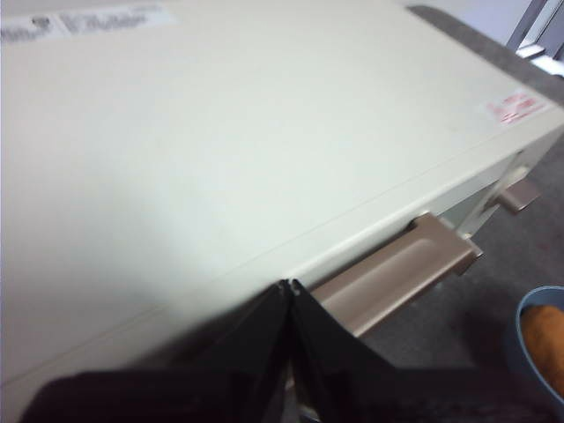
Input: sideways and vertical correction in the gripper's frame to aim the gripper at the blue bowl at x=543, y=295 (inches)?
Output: Right by 9.2 inches and down by 5.2 inches.
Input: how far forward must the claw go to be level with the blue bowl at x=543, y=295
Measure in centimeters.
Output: 21.5 centimeters.
